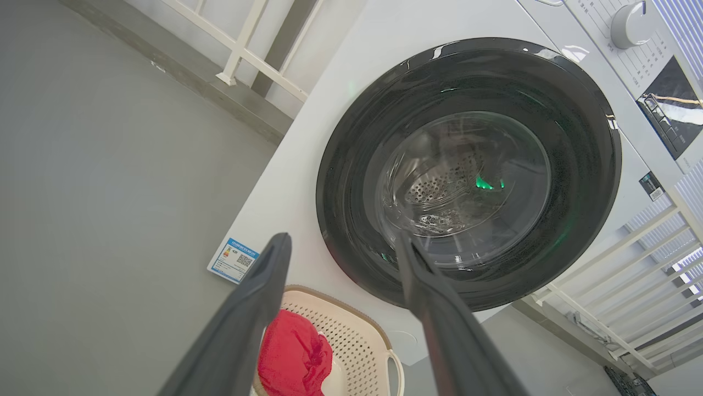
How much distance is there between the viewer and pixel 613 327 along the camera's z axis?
1.478 meters

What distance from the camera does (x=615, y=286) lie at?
1353mm

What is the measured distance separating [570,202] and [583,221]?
3.9cm

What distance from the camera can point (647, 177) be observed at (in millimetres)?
402

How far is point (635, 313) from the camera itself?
4.664 ft

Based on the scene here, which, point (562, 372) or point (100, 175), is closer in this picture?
point (100, 175)

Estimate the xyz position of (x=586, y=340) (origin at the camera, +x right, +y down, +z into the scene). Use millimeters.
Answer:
(1305, 817, 1414)

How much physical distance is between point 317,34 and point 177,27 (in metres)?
0.570

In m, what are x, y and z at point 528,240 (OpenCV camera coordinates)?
(0.304, 0.083, 0.452)

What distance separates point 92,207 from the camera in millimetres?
492

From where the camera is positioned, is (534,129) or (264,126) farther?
(264,126)

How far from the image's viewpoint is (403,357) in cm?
66.4

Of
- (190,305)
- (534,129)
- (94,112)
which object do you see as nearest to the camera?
(534,129)

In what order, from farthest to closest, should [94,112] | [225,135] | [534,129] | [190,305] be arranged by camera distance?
[225,135] → [94,112] → [190,305] → [534,129]

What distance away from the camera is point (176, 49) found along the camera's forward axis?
3.203 feet

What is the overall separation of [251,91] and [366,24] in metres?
0.892

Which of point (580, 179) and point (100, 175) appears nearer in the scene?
point (580, 179)

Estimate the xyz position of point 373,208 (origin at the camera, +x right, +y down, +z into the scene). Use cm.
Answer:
(3.9, 2.7, 43.7)

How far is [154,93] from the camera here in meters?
0.833

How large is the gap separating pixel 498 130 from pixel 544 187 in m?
0.126

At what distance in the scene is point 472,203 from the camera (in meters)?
0.479

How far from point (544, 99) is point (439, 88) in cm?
13.6

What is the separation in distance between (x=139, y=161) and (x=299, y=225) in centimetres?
45.7
